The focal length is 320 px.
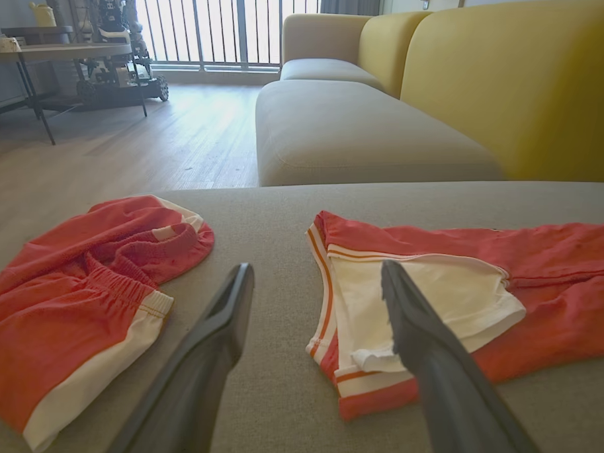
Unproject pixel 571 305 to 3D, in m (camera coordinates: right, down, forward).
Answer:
(0.220, 0.064, 0.246)

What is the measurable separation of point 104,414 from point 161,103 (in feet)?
9.723

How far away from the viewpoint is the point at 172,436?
53mm

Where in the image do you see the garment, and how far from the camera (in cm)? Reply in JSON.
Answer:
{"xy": [586, 283], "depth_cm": 26.7}

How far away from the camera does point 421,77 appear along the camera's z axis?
1367 mm

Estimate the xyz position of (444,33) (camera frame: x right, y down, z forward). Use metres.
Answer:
(0.513, -0.699, 1.167)

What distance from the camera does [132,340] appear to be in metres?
0.216

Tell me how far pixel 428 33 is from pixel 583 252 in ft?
4.297

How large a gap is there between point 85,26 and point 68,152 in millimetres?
1358

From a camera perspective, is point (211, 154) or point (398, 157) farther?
point (211, 154)

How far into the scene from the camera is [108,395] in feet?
0.681

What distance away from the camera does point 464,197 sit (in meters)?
0.451

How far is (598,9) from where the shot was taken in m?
0.587

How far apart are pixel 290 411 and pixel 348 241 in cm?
15.5

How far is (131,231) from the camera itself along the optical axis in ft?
1.102

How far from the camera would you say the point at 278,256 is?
1.067 ft

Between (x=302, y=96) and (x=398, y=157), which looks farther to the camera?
(x=302, y=96)
